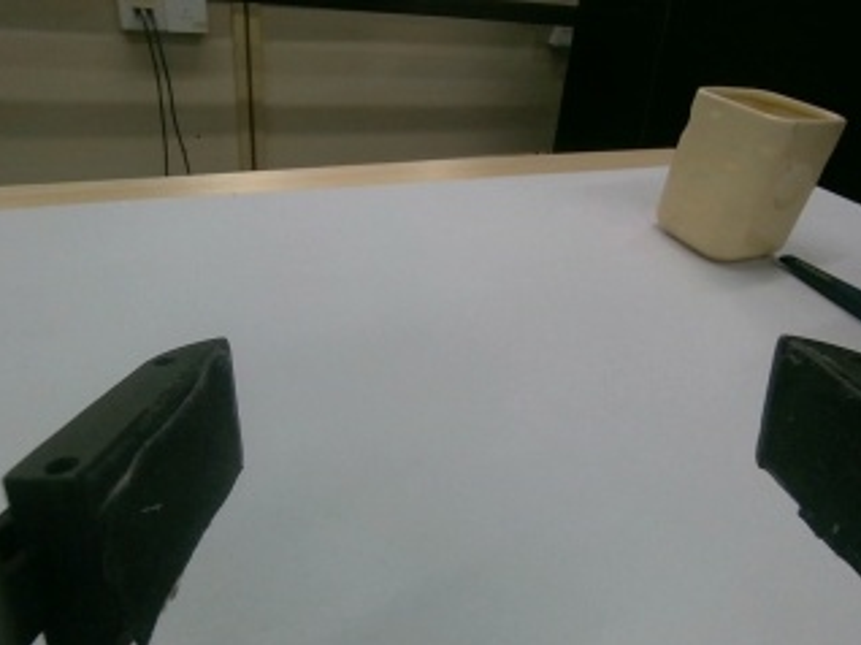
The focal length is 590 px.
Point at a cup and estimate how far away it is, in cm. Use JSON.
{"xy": [759, 139], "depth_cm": 38.8}
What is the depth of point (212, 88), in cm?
139.3
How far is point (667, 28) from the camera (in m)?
1.301
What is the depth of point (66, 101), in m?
1.254
